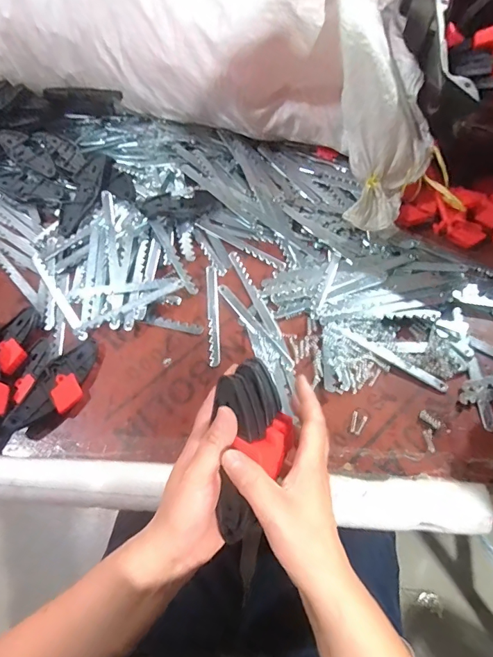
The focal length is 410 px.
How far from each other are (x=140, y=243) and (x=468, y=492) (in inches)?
18.94

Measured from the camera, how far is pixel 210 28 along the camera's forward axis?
539 mm

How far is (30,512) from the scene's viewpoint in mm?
1087

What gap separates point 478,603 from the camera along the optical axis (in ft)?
3.054

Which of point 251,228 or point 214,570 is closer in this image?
point 214,570

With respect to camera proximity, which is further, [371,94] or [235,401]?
[371,94]

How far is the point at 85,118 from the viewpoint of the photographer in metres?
0.666

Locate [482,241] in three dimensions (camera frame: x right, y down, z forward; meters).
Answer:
(0.324, -0.119, 0.566)

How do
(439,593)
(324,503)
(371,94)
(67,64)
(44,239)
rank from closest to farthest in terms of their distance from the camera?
(324,503), (371,94), (44,239), (67,64), (439,593)

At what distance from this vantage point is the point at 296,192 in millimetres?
609

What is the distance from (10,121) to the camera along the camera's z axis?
25.51 inches

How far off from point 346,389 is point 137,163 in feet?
1.485

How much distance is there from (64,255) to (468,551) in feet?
3.527

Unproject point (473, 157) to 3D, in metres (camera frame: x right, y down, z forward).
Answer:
(0.317, -0.238, 0.575)

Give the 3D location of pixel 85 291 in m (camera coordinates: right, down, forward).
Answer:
(-0.208, -0.048, 0.534)

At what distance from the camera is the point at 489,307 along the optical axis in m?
0.504

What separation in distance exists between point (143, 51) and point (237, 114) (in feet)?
0.506

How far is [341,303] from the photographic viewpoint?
1.650ft

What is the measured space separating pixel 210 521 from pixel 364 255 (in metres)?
0.376

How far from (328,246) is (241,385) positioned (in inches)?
11.62

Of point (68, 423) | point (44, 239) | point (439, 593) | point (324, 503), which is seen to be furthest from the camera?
point (439, 593)

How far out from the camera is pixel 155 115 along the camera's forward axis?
2.185 feet

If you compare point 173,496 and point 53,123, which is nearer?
point 173,496
